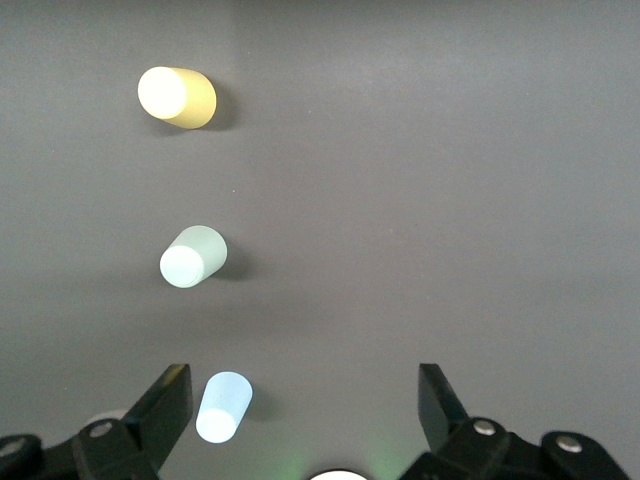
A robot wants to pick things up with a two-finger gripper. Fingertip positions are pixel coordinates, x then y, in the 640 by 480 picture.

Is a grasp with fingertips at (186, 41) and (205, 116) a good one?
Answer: No

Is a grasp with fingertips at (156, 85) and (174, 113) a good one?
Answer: No

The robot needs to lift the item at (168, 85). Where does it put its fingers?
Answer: [[171, 131], [184, 61]]

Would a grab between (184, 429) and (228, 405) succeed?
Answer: No

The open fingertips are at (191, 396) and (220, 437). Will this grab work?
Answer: Yes

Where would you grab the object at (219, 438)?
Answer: [[195, 402], [248, 418]]

